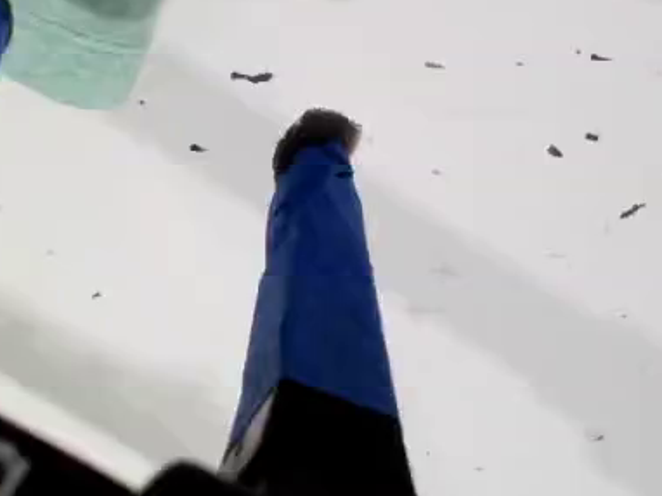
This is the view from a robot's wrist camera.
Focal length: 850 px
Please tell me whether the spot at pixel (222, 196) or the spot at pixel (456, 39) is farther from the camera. The spot at pixel (222, 196).
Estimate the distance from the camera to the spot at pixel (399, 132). 21.6 centimetres.
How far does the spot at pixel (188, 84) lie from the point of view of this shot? 22.1 centimetres.
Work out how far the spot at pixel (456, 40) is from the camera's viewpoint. 19.6 centimetres.
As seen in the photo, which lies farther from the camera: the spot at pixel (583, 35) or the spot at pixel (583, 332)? The spot at pixel (583, 332).
